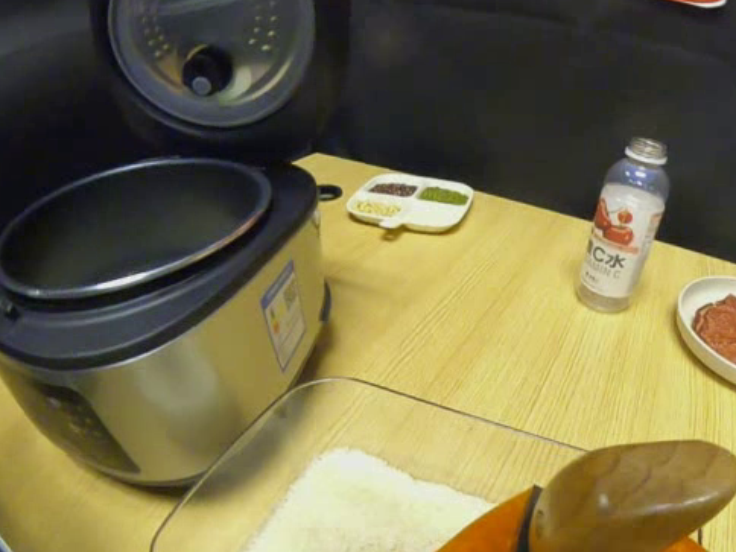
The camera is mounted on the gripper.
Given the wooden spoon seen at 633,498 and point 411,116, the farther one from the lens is point 411,116.
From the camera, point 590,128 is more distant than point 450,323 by 0.157 meters.
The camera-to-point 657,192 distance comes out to 0.377 meters.
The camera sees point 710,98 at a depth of 0.482 meters.
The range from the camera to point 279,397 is 0.305 meters.
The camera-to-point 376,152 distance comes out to 0.853 meters.
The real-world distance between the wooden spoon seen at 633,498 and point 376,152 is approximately 0.838 meters.
